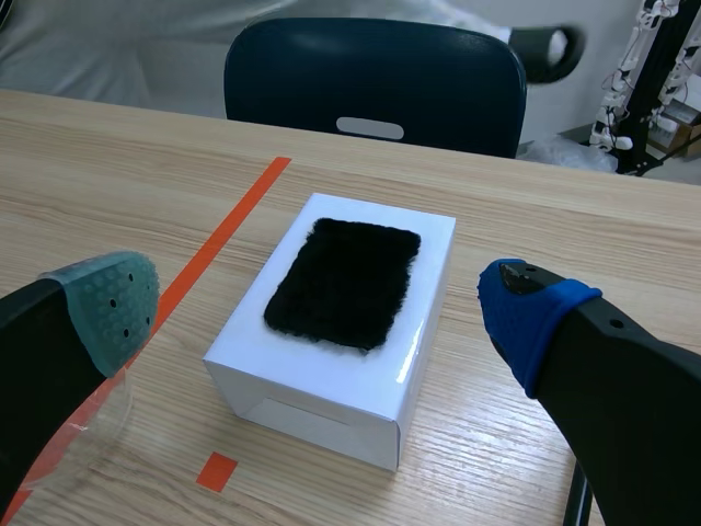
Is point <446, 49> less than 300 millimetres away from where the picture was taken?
no

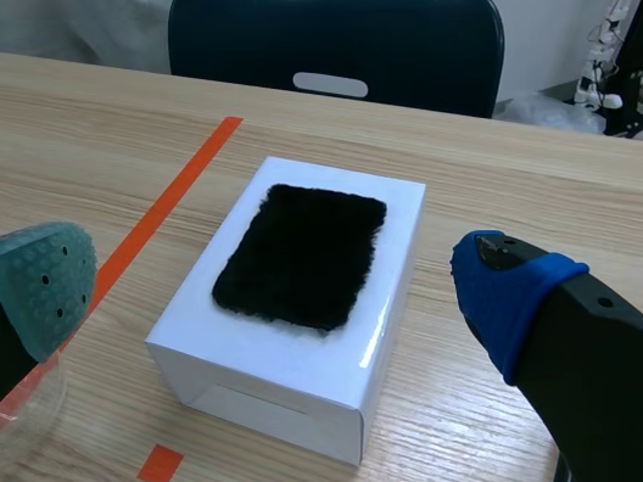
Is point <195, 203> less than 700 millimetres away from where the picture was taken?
yes

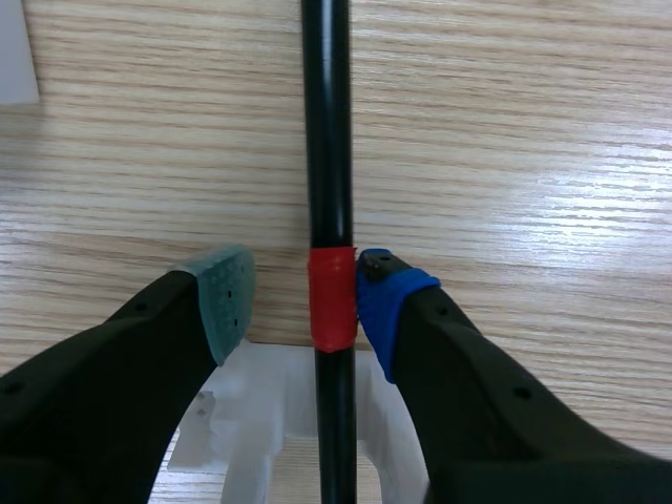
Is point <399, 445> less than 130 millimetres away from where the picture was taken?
yes

